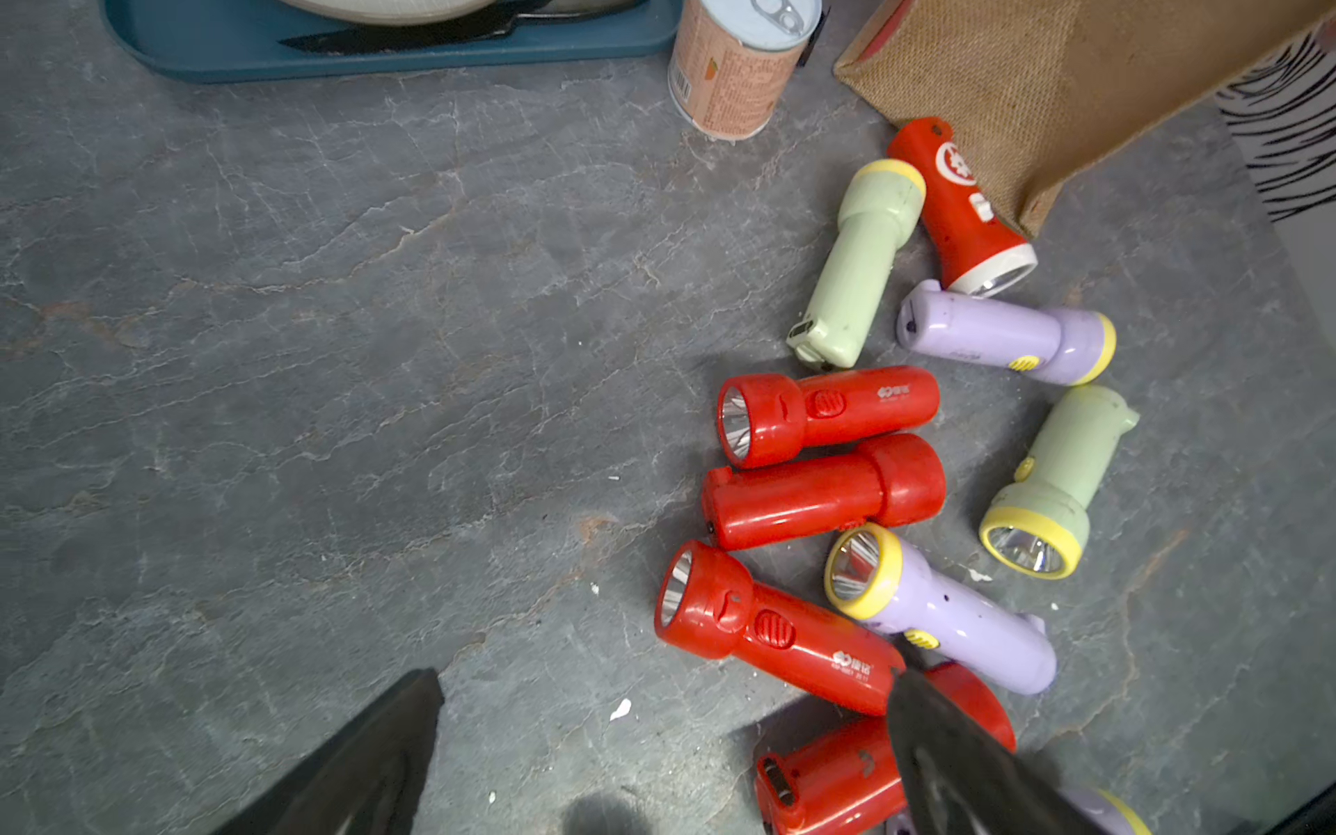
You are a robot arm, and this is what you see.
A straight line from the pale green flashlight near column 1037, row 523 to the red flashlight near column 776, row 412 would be 15.7 cm long.
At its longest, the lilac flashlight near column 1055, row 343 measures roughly 12.5 cm.
